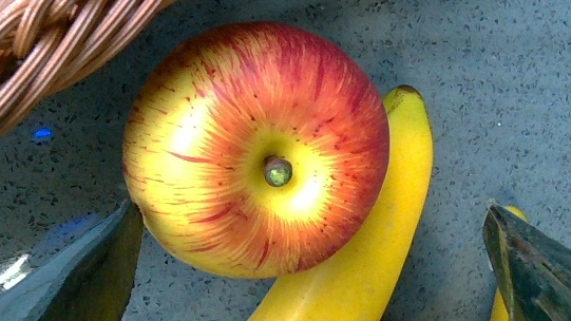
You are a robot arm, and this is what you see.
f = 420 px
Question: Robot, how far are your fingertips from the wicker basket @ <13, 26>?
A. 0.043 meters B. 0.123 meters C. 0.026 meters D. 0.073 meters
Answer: D

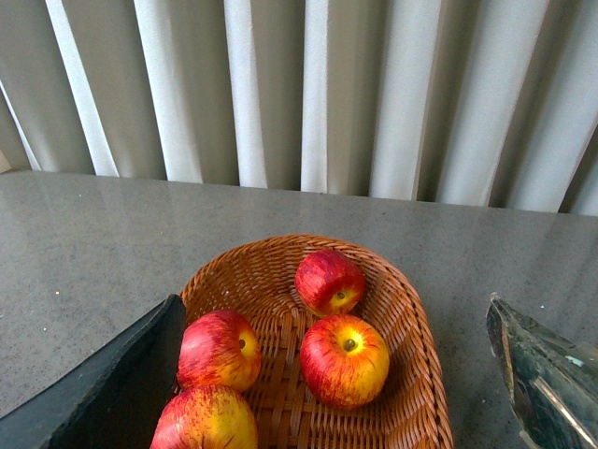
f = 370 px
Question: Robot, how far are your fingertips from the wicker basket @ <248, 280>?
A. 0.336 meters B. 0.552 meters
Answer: A

